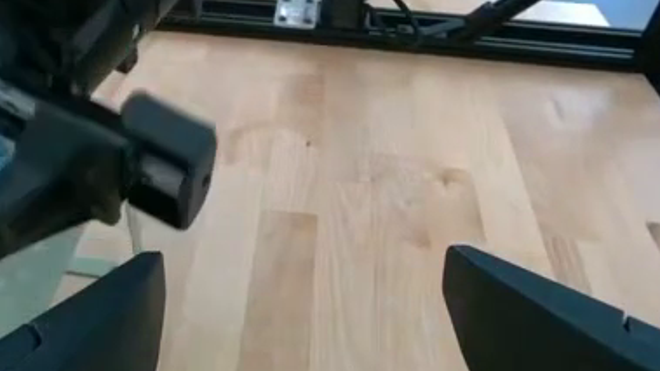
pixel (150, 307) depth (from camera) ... 9.1 cm
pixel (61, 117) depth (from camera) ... 17.3 cm
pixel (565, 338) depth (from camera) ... 7.7 cm
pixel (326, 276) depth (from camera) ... 43.7 cm
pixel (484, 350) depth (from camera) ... 9.7 cm
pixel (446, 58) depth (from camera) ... 69.3 cm
